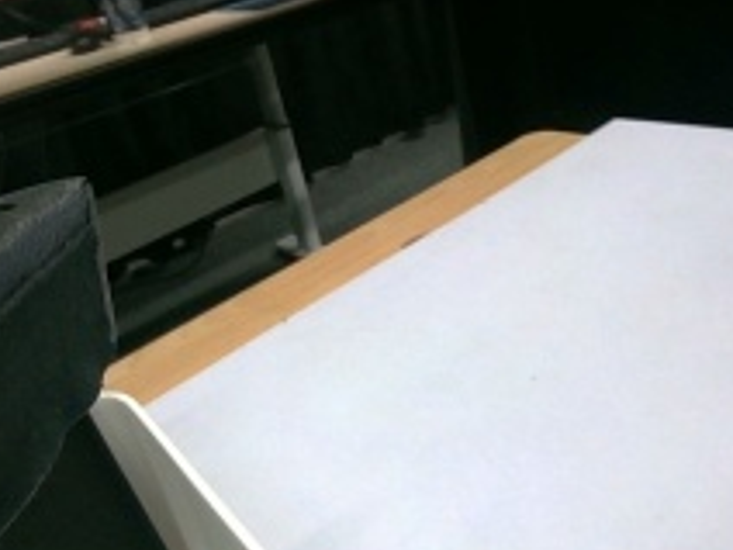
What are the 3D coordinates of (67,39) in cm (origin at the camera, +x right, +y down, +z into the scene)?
(-54.9, -43.4, 138.7)

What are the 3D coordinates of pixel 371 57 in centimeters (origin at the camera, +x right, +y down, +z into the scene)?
(2.1, -76.7, 261.2)

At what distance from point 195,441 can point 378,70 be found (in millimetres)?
2383

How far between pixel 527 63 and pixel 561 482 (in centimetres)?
137.7

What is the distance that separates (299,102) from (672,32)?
1.392 m

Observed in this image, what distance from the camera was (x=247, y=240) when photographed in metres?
2.338

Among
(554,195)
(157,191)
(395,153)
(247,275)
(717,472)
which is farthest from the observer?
(395,153)

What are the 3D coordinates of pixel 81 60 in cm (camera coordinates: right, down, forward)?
(-46.5, -35.1, 123.2)

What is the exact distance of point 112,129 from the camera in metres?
1.979

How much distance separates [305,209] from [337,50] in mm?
771

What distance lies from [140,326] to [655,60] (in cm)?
139.4

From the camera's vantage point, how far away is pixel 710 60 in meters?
1.306

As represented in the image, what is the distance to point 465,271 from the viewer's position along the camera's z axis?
509 millimetres

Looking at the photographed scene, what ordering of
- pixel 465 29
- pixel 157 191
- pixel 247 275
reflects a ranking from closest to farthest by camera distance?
pixel 465 29 < pixel 157 191 < pixel 247 275

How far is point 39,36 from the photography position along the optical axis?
1544mm

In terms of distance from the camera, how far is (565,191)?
1.924ft

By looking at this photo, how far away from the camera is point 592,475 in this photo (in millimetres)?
324

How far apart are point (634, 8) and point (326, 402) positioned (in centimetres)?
126.0

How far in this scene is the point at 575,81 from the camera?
158.5cm

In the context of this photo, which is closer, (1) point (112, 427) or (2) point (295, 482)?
(1) point (112, 427)

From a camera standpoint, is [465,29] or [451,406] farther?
[465,29]

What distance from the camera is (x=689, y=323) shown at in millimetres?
404
